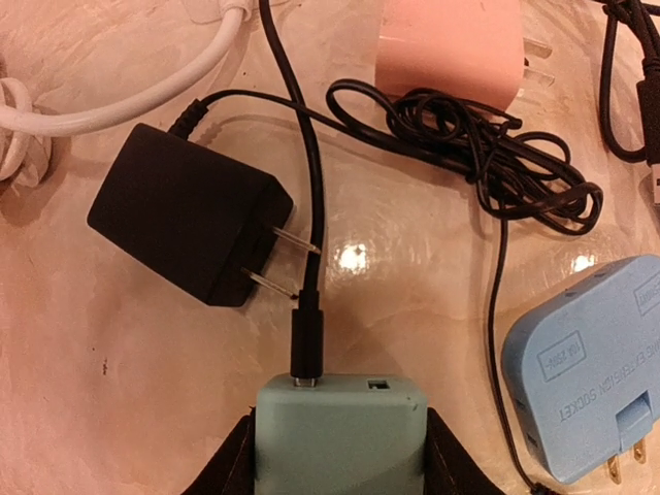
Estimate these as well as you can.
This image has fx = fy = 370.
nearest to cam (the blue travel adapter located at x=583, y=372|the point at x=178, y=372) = The blue travel adapter located at x=583, y=372.
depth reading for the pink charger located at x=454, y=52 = 8.5 centimetres.
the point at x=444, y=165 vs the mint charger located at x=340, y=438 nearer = The mint charger located at x=340, y=438.
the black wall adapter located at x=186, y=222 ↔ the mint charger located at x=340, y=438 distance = 6.3 centimetres.
